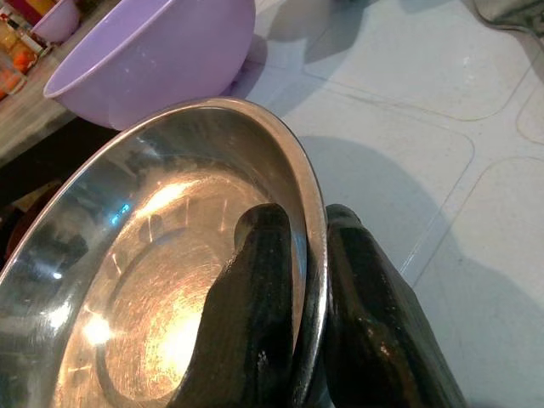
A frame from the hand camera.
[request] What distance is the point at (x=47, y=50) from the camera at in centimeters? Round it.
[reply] 97 cm
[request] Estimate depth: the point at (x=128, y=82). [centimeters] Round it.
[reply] 17 cm
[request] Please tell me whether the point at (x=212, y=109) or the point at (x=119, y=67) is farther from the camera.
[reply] the point at (x=119, y=67)
